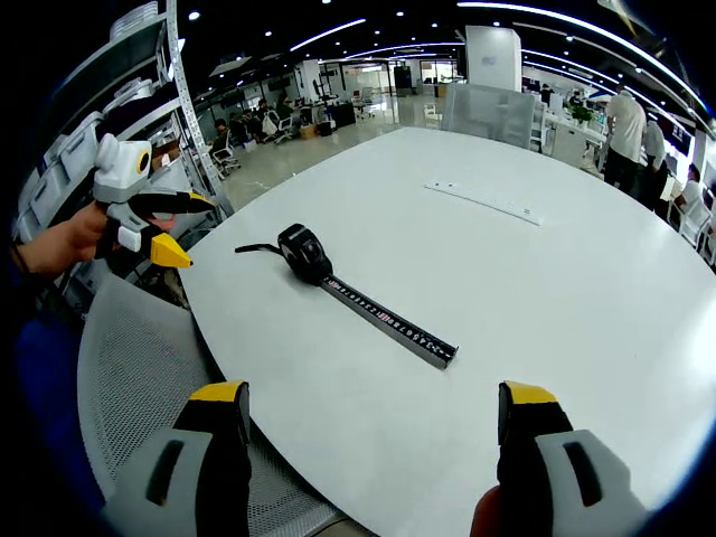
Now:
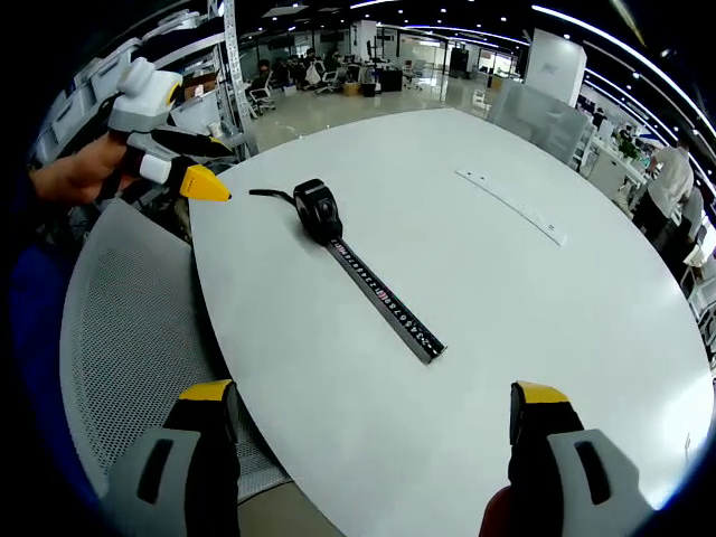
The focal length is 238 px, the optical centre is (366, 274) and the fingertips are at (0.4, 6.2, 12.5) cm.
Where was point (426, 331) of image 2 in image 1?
[435, 339]
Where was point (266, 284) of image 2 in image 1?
[271, 332]
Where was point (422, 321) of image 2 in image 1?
[428, 331]
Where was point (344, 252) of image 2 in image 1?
[338, 287]
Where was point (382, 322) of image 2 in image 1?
[390, 342]
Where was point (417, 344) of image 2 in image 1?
[429, 352]
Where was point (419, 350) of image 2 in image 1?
[433, 358]
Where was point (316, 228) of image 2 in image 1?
[306, 271]
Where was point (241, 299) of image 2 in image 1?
[249, 351]
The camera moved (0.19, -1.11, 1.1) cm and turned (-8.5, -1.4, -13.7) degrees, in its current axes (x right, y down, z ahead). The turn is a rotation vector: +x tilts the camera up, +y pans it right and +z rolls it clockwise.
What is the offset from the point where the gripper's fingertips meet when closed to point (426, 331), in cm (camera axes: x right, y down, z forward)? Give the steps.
Same point in image 1: (435, 339)
Lens distortion: too large to triangulate
Estimated depth ≈ 25.8 cm
Right of the camera ≈ 6.8 cm
Down from the camera ≈ 6.5 cm
From the fingertips = (right, down, depth) - fingertips = (6.8, 6.5, 25.8) - (0.4, 6.2, 12.5) = (6.4, 0.3, 13.3) cm
Is that point where the fingertips would close? no
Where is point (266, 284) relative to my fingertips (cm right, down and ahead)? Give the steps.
Same point in image 1: (271, 332)
Lens distortion: too large to triangulate
Estimated depth ≈ 31.7 cm
Right of the camera ≈ -14.2 cm
Down from the camera ≈ 1.4 cm
From the fingertips = (right, down, depth) - fingertips = (-14.2, 1.4, 31.7) - (0.4, 6.2, 12.5) = (-14.6, -4.8, 19.2) cm
Is that point where the fingertips would close? no
